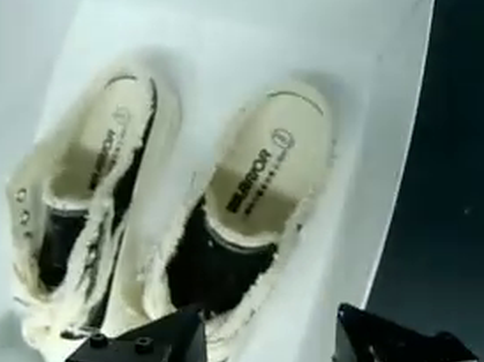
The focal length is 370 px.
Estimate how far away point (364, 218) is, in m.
0.20
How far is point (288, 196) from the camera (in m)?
0.26
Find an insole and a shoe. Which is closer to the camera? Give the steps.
Insole: pixel (269, 168), depth ~ 26.7 cm
Shoe: pixel (226, 248), depth ~ 21.8 cm
Depths: 21.8 < 26.7
Closer: shoe
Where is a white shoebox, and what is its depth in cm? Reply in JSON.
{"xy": [234, 9], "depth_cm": 26.7}
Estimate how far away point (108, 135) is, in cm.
27.6
